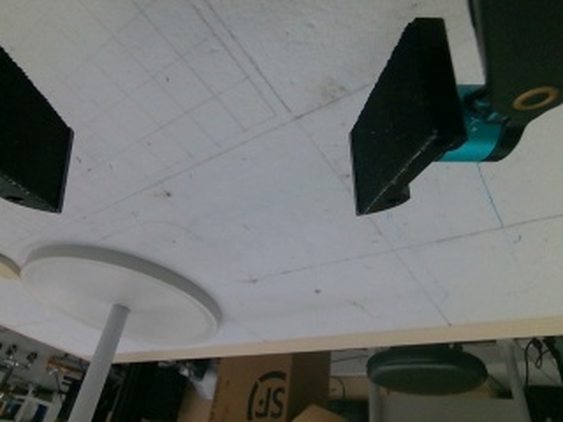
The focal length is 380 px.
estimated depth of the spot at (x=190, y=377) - 232.1 centimeters.
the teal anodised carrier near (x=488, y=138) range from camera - 7.9 centimeters.
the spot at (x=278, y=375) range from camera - 163.1 centimeters.
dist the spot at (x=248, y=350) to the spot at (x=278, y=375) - 124.5 centimeters.
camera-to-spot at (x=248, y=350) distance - 50.0 centimeters.
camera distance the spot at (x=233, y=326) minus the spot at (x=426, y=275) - 14.9 centimeters.
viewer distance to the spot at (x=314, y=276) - 30.8 centimeters.
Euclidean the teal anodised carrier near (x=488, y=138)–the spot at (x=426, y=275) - 21.9 centimeters.
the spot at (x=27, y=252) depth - 35.3 centimeters.
